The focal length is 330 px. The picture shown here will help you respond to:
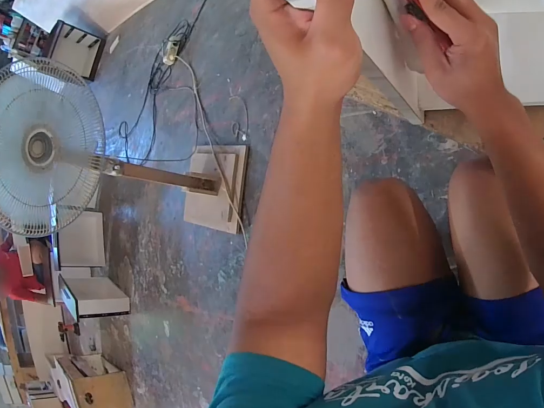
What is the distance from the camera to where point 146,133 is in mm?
1757

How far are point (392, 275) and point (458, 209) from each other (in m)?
0.15

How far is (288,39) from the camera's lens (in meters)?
0.19

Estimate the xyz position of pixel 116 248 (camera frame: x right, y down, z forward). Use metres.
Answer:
(-1.040, 0.309, 2.011)

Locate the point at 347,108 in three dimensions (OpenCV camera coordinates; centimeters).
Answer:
(22.7, -29.4, 97.9)

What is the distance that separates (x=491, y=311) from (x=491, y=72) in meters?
0.40

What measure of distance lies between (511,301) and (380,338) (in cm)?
22.9

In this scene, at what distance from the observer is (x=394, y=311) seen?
0.50 m

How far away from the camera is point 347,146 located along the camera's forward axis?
956mm

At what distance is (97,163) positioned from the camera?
842 mm

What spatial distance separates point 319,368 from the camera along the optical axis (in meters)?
0.32

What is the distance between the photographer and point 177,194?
1511mm

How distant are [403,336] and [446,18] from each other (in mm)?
474

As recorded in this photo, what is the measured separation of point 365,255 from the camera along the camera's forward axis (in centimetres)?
51.8

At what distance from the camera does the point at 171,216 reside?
5.039 feet

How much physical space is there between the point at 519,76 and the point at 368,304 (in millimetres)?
431

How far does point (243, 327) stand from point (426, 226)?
319mm

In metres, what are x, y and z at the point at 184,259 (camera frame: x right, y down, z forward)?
(-0.400, 0.251, 1.453)
